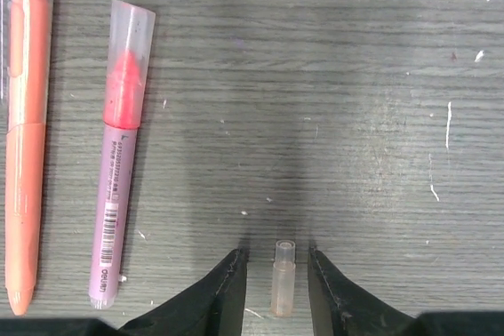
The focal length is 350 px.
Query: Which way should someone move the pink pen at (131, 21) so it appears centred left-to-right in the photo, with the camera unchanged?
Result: right
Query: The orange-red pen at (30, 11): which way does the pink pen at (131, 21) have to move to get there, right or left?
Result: left
